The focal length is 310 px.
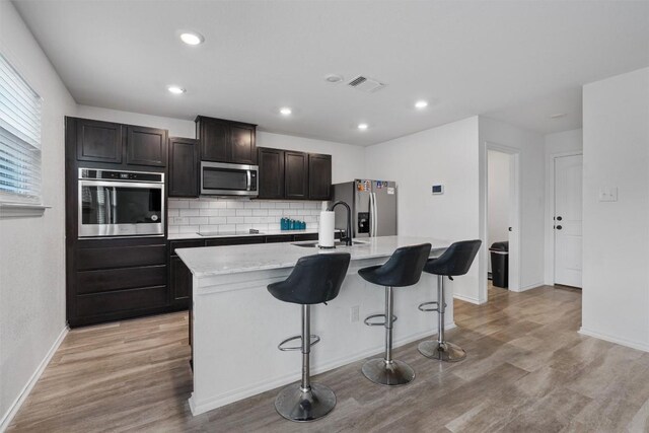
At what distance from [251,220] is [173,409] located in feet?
10.1

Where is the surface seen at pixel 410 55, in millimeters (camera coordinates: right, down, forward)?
(675, -1269, 2445)

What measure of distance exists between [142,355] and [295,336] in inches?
55.6

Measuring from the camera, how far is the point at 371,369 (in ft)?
7.67

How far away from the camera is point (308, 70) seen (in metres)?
2.71

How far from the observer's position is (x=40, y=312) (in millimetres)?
2355

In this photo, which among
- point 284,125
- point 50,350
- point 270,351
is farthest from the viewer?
point 284,125

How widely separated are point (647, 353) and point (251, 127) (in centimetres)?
474

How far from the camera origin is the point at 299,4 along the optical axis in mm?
1856

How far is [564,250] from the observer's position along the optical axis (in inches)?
187

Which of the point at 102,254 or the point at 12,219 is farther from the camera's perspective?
the point at 102,254

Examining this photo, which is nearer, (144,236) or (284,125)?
(144,236)

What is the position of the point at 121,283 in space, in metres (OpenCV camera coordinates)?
(-2.19, 0.72, 3.34)

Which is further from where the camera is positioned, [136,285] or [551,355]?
[136,285]

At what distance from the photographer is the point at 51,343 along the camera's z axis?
102 inches

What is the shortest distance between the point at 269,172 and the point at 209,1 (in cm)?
278

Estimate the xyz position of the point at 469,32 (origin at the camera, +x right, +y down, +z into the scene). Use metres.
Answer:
(1.00, -1.27, 2.14)

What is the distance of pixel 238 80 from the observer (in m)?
2.91

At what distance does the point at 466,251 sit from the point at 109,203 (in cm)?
351

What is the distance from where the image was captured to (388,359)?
2371mm

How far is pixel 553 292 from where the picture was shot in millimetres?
4492

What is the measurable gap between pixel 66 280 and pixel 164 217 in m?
1.07

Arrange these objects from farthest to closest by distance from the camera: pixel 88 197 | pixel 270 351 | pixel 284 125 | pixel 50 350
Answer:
pixel 284 125, pixel 88 197, pixel 50 350, pixel 270 351
